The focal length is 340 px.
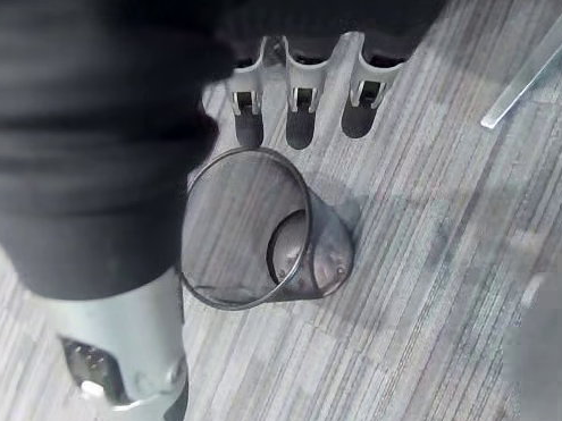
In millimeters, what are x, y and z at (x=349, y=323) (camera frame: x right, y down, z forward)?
(120, 202, 609)

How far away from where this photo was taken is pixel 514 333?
0.50 metres

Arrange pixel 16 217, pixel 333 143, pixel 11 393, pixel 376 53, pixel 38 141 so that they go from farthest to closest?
1. pixel 11 393
2. pixel 333 143
3. pixel 376 53
4. pixel 16 217
5. pixel 38 141

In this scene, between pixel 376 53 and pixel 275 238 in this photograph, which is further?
pixel 275 238

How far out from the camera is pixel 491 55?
61.5 centimetres

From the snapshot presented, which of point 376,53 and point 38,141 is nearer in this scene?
point 38,141

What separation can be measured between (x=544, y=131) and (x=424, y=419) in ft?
1.56

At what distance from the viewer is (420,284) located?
1.889 ft

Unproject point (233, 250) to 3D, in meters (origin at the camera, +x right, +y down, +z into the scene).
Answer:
(-0.083, 0.069, 0.587)

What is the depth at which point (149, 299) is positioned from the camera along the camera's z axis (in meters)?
0.07

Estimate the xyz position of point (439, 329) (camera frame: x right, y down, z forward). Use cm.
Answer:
(24.8, 18.8, 54.7)

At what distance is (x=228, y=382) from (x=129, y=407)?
646mm

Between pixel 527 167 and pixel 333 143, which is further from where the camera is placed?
pixel 333 143

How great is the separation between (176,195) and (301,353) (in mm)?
630

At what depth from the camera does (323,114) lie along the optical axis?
74.0 cm

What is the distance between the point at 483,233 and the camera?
1.822 ft

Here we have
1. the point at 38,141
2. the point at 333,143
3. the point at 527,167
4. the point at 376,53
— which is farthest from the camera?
the point at 333,143

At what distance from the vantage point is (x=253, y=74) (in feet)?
0.52

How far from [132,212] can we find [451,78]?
698 millimetres

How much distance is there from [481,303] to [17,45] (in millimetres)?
609

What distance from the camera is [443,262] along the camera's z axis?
1.871 feet

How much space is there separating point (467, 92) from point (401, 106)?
105 mm

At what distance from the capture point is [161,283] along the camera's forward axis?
0.238 feet
